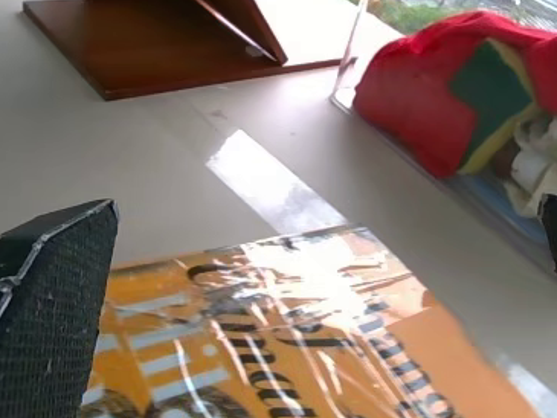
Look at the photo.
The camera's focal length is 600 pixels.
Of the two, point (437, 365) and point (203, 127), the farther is point (203, 127).
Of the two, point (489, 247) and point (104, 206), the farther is point (489, 247).
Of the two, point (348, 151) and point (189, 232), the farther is point (348, 151).
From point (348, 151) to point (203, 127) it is 11.3 cm.
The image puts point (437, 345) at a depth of 28.6 cm.
